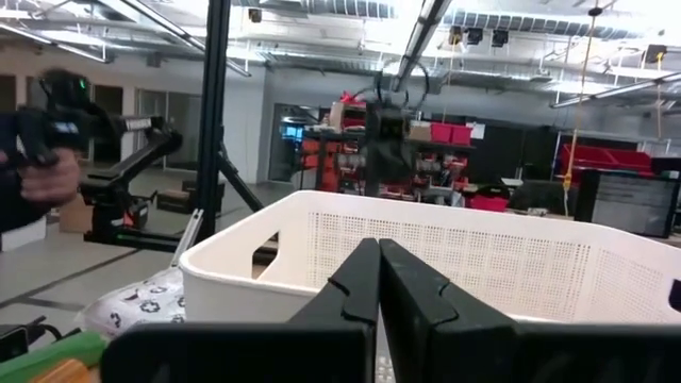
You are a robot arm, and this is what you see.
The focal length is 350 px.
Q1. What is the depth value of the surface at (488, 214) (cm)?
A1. Looking through the camera, the surface at (488, 214) is about 40 centimeters away.

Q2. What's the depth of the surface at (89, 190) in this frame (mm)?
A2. The distance from the camera to the surface at (89, 190) is 767 millimeters.

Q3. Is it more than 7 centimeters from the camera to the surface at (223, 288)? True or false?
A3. true

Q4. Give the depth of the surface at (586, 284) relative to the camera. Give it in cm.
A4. The camera is separated from the surface at (586, 284) by 40 centimeters.

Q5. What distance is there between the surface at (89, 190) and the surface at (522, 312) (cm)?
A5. A straight line from the surface at (89, 190) to the surface at (522, 312) would be 87 centimeters long.

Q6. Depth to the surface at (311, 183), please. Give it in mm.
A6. The estimated depth of the surface at (311, 183) from the camera is 2721 millimeters.

